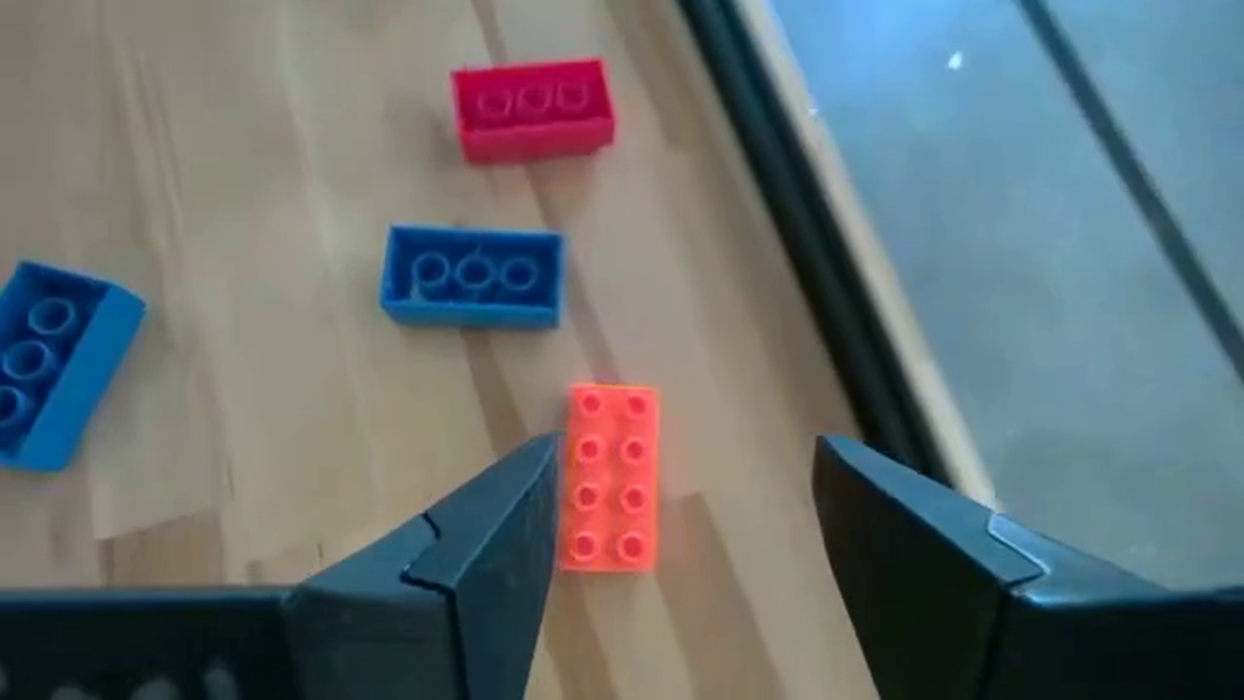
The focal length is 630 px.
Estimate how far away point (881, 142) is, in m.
1.37
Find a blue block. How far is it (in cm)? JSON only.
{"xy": [469, 275], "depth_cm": 23.9}
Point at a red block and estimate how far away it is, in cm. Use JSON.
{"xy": [533, 107], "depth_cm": 26.3}
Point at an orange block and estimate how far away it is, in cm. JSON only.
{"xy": [607, 522], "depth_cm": 21.6}
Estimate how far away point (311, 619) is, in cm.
3.7
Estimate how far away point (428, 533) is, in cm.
6.9
